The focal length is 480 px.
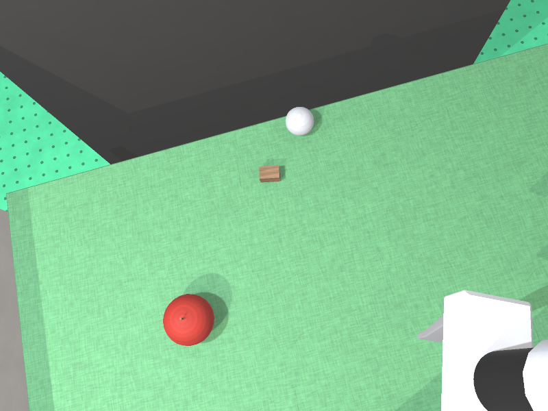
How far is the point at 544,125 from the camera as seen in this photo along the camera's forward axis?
707mm

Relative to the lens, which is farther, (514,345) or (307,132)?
(307,132)

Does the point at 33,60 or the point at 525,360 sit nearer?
the point at 525,360

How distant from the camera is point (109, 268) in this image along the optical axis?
0.704 meters

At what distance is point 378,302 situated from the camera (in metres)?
0.660

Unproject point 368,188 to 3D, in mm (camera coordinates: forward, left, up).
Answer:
(704, -140, 25)

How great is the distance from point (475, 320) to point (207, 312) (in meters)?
0.382

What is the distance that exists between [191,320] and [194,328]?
0.011 metres

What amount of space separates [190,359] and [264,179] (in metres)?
0.275

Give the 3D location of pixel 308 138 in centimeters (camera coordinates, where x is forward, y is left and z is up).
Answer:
(73.2, -5.3, 10.3)

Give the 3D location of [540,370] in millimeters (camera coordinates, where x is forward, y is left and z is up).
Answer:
(245, -137, -84)

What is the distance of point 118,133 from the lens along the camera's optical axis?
117.7 cm

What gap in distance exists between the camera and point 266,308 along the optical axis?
0.670 m

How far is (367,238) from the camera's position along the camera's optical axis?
68.5 centimetres

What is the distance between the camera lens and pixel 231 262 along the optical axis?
691mm

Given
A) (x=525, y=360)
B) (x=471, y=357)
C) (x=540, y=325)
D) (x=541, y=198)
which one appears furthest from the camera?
(x=541, y=198)

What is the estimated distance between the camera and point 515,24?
4.955 ft

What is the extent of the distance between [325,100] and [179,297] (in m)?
0.815

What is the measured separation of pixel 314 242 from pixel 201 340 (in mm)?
207

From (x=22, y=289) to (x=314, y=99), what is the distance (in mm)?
846

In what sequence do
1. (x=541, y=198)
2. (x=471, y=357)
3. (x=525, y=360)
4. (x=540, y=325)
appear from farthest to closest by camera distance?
(x=541, y=198)
(x=540, y=325)
(x=471, y=357)
(x=525, y=360)

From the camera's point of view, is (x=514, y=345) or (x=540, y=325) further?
(x=540, y=325)

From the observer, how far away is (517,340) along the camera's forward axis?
327mm
